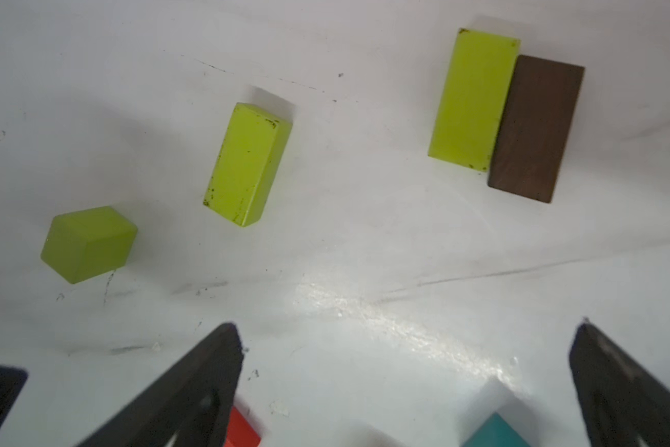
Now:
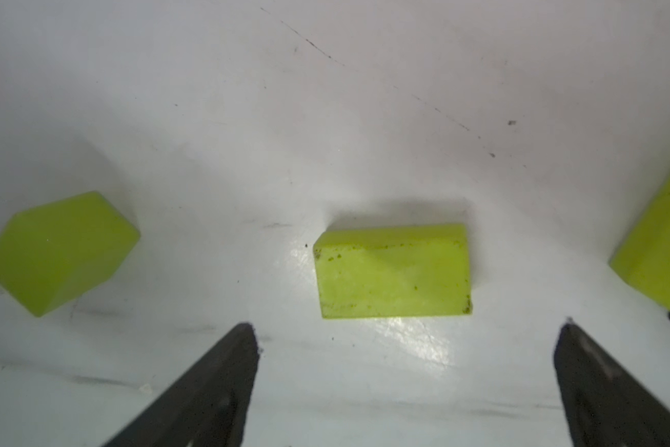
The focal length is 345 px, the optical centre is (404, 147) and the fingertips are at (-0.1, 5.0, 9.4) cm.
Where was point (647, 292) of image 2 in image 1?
[449, 159]
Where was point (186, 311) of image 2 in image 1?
[174, 277]
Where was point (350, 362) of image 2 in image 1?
[282, 285]
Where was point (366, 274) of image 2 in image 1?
[265, 197]
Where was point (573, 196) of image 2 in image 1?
[393, 111]
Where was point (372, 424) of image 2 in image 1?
[308, 333]
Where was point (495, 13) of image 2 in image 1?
[311, 9]
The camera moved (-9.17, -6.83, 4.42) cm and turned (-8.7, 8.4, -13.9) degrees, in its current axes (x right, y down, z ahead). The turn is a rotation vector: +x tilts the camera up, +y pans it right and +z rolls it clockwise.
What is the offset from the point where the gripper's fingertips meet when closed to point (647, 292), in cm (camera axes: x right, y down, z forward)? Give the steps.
Same point in image 1: (449, 159)
Lens distortion: small
With the camera's turn undone = (449, 159) rotated by (8.7, -8.4, 13.9) degrees = (401, 111)
Parallax in x = 401 - 647 = -246 px
Pixels from centre = 401 - 404 = -3 px
Depth = (focal length * move right - pixels from centre * move ahead) / parallax = (345 * (-9.17) - (-3) * 4.42) / (-246) = (-3163.65 - (-13.26)) / (-246) = -3150.39 / (-246) = 12.8 cm
Right of the camera ~ 9.0 cm
Down from the camera ~ 5.1 cm
Offset = (right, down, depth) - fingertips = (9.0, 5.1, 12.8) - (-0.1, 5.0, 9.4) = (9.1, 0.1, 3.4) cm
If I closed now, would that point be between the fingertips? no
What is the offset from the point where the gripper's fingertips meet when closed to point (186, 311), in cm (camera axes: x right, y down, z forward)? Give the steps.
Same point in image 1: (174, 277)
Lens distortion: small
With the camera's turn undone = (174, 277) rotated by (8.7, -8.4, 13.9) degrees = (81, 163)
Parallax in y = 163 - 311 = -148 px
Pixels from centre = 163 - 147 = 16 px
Depth = (focal length * move down - pixels from centre * move ahead) / parallax = (345 * (-6.83) - 16 * 4.42) / (-148) = (-2356.35 - 70.72) / (-148) = -2427.07 / (-148) = 16.4 cm
Right of the camera ~ -10.4 cm
Down from the camera ~ 7.3 cm
Offset = (right, down, depth) - fingertips = (-10.4, 7.3, 16.4) - (-0.1, 5.0, 9.4) = (-10.3, 2.3, 7.0) cm
If I closed now, would that point be between the fingertips? no
